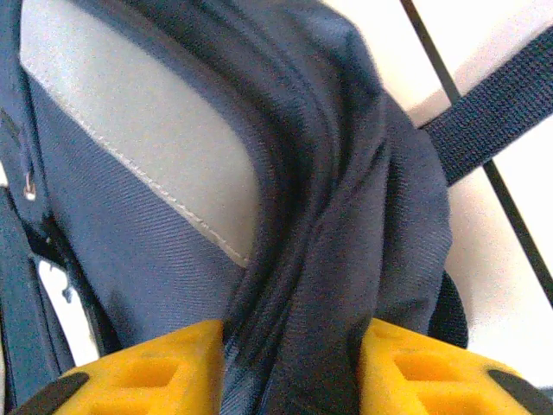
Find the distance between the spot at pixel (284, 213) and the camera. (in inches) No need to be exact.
4 inches.
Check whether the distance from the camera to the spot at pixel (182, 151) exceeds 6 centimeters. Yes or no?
Yes.
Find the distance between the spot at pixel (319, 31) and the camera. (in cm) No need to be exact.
12 centimeters.
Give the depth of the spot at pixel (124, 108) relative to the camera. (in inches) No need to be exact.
4 inches.
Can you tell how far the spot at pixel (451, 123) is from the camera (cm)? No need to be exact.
12 centimeters.
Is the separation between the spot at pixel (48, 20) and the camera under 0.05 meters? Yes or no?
No.
